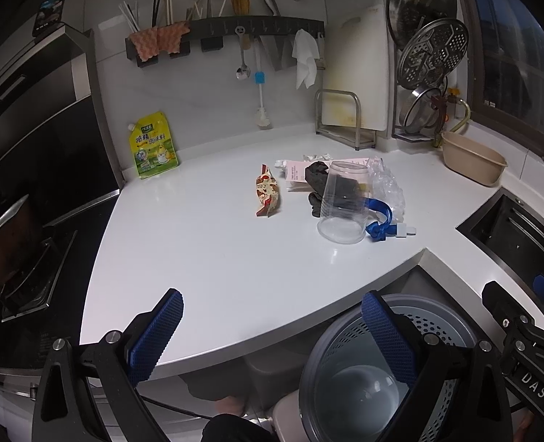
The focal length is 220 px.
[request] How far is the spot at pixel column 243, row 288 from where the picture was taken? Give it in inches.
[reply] Approx. 9.5 in
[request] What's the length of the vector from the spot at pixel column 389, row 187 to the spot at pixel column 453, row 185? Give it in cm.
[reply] Approx. 28.0 cm
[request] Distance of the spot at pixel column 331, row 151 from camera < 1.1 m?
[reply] Yes
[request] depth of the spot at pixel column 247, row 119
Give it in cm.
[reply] Approx. 65.0 cm
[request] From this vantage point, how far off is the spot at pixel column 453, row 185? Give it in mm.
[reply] Approx. 403 mm
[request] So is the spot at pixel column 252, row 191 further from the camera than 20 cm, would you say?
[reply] Yes
